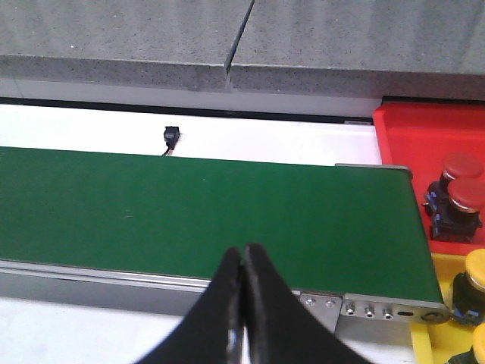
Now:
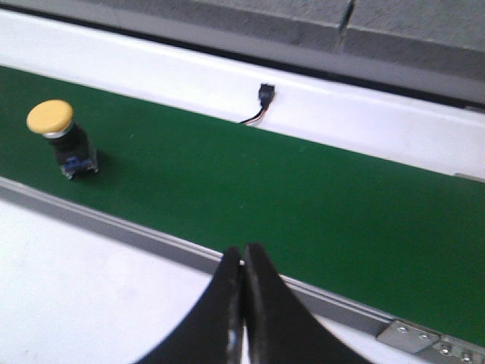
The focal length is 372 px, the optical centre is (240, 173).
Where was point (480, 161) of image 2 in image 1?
[364, 160]
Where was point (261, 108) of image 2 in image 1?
[168, 147]
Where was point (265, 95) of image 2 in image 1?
[170, 136]
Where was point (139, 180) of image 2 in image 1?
[40, 219]
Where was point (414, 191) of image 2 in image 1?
[306, 183]
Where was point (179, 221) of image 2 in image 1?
[85, 249]
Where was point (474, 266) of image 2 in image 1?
[366, 233]
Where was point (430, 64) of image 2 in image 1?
[305, 87]
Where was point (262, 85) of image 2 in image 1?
[167, 127]
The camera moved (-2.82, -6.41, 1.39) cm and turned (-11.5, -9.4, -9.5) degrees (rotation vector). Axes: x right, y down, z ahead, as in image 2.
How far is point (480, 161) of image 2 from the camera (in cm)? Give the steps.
Same point in image 1: (364, 160)
Lens distortion: small
Corrected for the turn = (364, 160) rotated by (11.5, 9.4, 9.5) degrees = (447, 108)
Shift in y = 108 - 161 = -53 px
Pixels from centre = 108 - 173 = -65 px
Depth = (focal length · move down - pixels from centre · move ahead) / shift = (372 · (-6.41) - (-65) · 1.39) / (-53) = (-2384.52 - (-90.35)) / (-53) = -2294.17 / (-53) = 43.3 cm
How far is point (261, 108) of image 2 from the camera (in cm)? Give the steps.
Same point in image 1: (168, 147)
Lens distortion: small
Corrected for the turn = (168, 147) rotated by (11.5, 9.4, 9.5) degrees = (240, 64)
Shift in y = 64 - 108 = -44 px
Pixels from centre = 64 - 173 = -109 px
Depth = (focal length · move down - pixels from centre · move ahead) / shift = (372 · (-6.41) - (-109) · 1.39) / (-44) = (-2384.52 - (-151.51)) / (-44) = -2233.01 / (-44) = 50.8 cm
